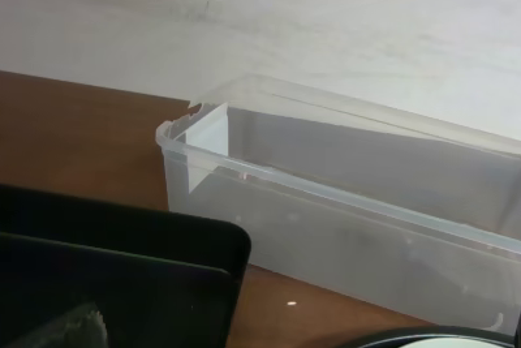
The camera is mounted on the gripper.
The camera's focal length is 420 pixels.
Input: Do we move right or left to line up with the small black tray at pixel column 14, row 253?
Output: left
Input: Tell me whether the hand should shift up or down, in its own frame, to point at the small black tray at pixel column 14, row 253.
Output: down
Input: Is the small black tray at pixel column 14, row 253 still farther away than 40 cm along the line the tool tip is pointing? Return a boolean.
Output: false
